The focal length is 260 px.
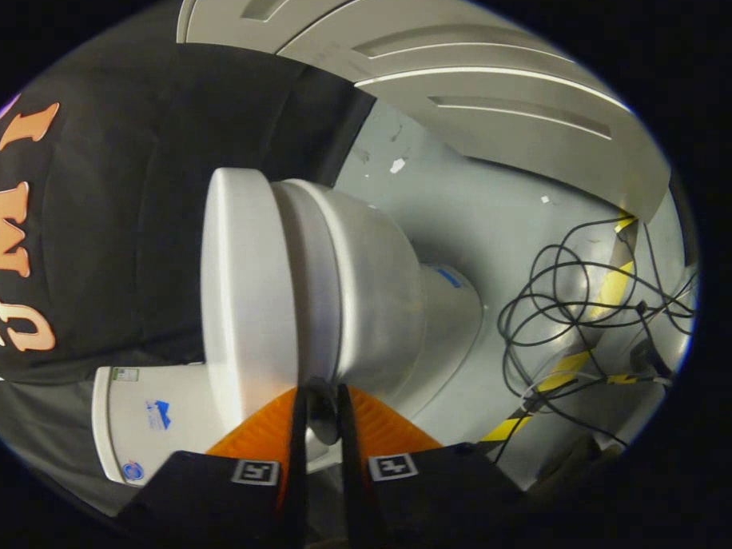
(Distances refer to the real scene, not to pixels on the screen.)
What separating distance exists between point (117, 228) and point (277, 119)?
2.771ft

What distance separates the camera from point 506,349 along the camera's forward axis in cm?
51.2

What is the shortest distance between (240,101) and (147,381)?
1.14 metres

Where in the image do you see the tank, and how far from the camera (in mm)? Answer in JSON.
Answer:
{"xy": [150, 415], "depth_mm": 295}

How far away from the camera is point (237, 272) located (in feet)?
0.41

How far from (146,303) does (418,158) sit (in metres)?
1.34

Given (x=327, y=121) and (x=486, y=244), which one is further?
(x=327, y=121)

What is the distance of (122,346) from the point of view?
82.5 centimetres

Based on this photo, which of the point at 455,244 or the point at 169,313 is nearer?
the point at 455,244

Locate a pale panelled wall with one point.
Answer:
(486, 85)

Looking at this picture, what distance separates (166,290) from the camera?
913 mm

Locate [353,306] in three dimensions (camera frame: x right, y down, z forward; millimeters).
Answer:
(-7, 22, 157)

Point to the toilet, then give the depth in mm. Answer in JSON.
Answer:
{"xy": [350, 308], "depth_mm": 156}

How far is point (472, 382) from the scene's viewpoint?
0.56 meters

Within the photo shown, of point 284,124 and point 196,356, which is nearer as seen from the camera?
point 284,124

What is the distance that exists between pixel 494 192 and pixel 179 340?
5.260ft

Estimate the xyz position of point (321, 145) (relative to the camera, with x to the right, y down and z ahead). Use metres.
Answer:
(-0.182, -0.717, 1.079)

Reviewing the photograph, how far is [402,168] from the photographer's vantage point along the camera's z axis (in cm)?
86.1

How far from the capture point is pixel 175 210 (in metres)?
0.78

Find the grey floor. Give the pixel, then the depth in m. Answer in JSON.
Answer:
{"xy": [478, 212], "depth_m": 0.633}

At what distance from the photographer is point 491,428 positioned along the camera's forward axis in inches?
18.38
